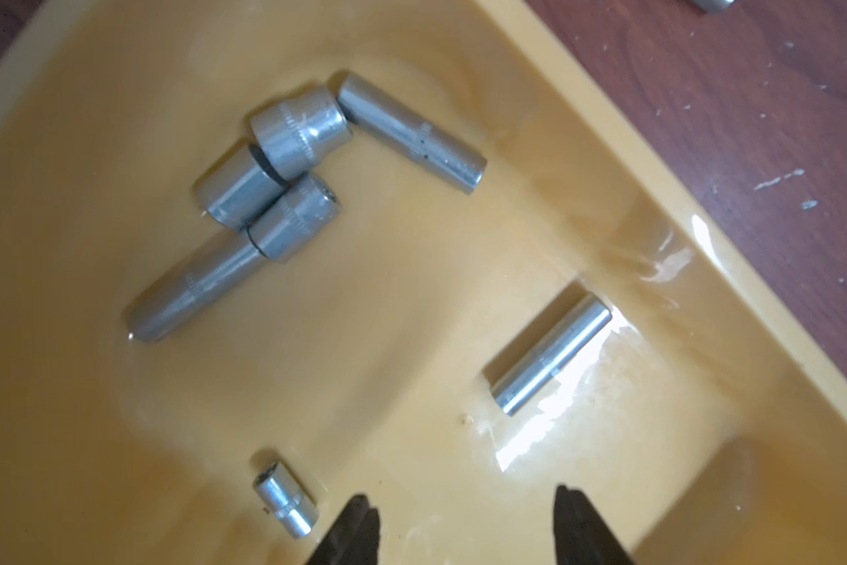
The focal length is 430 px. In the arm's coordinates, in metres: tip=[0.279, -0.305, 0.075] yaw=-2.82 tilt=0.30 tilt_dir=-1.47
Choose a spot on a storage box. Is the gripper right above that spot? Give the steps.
Storage box: at (67, 398)
Spot straight below the gripper: (462, 377)
Error right in the picture ≈ -0.112 m
Error up in the picture ≈ 0.010 m (measured in the arm's xy plane; from this camera angle, the point appears below the landing spot)
Picture right, in the arm's axes = (cos(yaw), sin(yaw)) = (cos(-2.82), sin(-2.82)) = (-0.949, -0.316)
Picture up, in the arm's axes = (-sin(yaw), cos(yaw)) = (0.316, -0.949)
Move = error right × picture right + error up × picture up = -0.112 × (-0.949, -0.316) + 0.010 × (0.316, -0.949) = (0.109, 0.026) m
Target = tip + move = (0.279, -0.305) + (0.109, 0.026) = (0.388, -0.279) m
Length of the move = √(0.109² + 0.026²) = 0.112 m
Lined up (within 0.02 m)? 0.112 ≥ 0.02, so no
